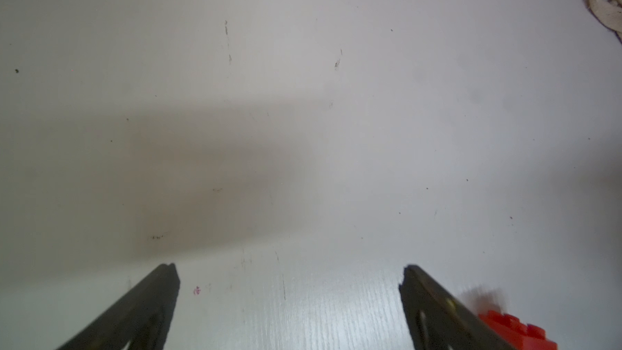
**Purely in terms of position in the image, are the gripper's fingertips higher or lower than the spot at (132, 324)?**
higher

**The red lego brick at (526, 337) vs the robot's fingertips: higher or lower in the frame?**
lower

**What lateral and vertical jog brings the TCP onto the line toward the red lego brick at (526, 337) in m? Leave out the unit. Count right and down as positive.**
(0.165, 0.096)

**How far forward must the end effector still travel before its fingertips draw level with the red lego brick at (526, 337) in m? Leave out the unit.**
0.025

